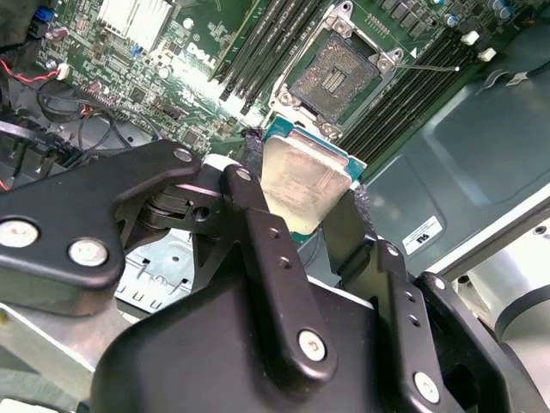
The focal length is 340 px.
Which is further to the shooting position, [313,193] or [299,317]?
[313,193]

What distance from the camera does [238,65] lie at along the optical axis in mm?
280

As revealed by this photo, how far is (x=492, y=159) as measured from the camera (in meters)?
0.223

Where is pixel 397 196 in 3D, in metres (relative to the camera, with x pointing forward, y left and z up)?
(0.287, -0.104, 0.007)

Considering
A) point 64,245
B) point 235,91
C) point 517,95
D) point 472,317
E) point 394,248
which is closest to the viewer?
point 64,245

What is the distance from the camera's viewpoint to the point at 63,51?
0.938 feet

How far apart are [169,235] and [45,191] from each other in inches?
8.96

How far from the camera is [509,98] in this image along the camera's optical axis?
0.790 ft

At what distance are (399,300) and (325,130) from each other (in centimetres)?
23.9

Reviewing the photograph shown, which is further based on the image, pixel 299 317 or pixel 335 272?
pixel 335 272

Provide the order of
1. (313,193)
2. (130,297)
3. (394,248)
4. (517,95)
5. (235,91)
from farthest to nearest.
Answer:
(130,297)
(235,91)
(517,95)
(313,193)
(394,248)

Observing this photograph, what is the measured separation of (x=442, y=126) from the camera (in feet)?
0.953

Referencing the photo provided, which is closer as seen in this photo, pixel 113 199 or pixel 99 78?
pixel 113 199

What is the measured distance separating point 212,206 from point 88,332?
5.1cm

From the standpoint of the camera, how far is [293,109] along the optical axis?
0.298m

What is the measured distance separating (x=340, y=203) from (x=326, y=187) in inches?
0.39

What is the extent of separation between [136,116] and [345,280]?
0.268m

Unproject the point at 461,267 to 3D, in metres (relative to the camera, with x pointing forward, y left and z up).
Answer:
(0.200, -0.111, -0.037)

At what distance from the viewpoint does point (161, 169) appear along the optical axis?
0.301ft

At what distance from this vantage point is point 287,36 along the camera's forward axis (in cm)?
26.9

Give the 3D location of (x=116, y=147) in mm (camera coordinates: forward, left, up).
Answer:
(327, 151, 55)

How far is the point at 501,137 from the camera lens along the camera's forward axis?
0.227 meters
